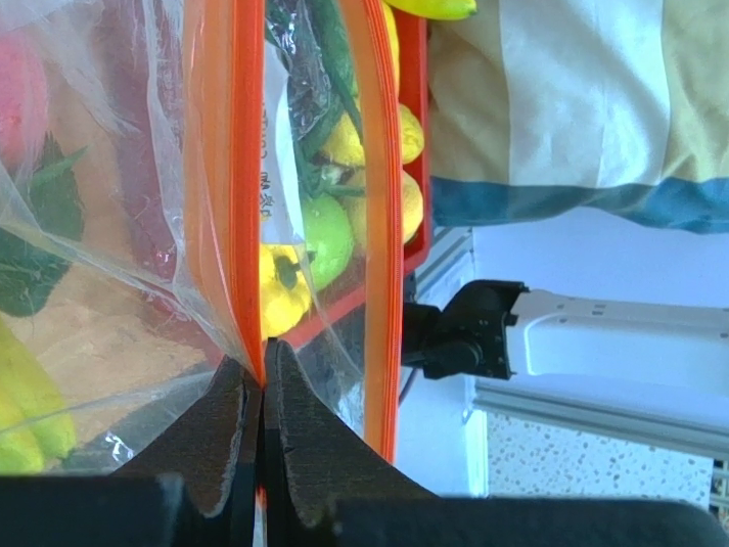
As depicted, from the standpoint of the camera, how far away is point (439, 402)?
2.854ft

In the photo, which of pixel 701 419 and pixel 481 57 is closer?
pixel 481 57

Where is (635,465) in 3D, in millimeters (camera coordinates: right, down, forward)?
(399, 288, 1061)

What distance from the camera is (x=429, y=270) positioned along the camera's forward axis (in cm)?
79.2

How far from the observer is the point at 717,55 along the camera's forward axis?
0.617 metres

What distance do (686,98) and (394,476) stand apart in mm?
645

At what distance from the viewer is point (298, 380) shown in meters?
0.117

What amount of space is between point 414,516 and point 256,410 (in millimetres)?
72

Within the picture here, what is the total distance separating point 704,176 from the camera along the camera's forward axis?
2.211 feet

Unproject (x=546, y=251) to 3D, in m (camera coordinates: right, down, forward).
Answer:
(0.221, -0.028, 0.864)

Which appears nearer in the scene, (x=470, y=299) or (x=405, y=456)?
(x=470, y=299)

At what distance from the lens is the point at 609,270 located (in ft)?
2.775

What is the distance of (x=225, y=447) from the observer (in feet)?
0.280

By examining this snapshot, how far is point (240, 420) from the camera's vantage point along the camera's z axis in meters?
0.096

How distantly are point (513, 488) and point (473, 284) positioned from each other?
0.620 meters

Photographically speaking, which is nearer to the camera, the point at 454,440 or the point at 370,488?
the point at 370,488

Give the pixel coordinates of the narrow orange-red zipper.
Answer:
[225,125]

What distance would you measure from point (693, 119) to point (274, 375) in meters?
0.627
